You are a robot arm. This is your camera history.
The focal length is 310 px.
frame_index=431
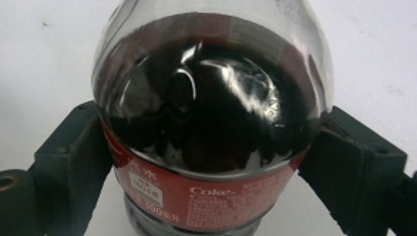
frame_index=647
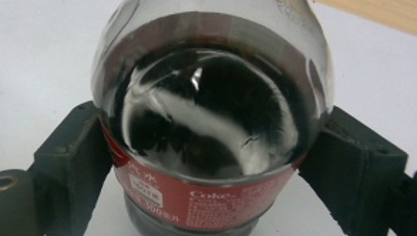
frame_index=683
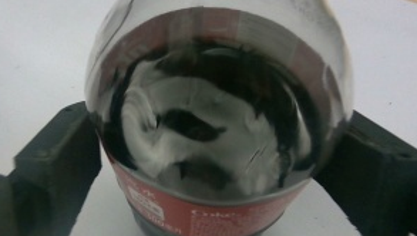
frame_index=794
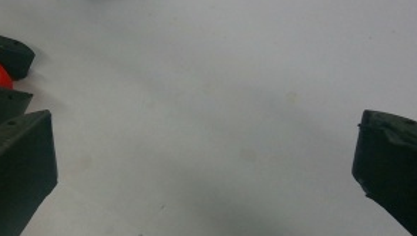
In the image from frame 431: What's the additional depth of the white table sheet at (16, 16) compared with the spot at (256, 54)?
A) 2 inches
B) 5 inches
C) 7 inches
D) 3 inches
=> C) 7 inches
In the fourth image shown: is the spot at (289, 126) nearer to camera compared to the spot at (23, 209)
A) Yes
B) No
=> B) No
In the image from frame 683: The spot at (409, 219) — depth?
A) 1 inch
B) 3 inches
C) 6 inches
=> B) 3 inches
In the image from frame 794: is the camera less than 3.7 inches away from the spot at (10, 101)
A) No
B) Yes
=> A) No
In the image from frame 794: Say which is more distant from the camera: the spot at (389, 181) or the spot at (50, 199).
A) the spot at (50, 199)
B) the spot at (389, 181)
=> A) the spot at (50, 199)
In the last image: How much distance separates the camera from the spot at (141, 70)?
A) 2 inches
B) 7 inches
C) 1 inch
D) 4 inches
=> B) 7 inches
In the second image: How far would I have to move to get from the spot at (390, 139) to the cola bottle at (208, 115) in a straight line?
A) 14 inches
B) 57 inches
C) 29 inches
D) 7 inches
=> D) 7 inches
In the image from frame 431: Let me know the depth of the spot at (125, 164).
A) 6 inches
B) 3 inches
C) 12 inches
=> B) 3 inches
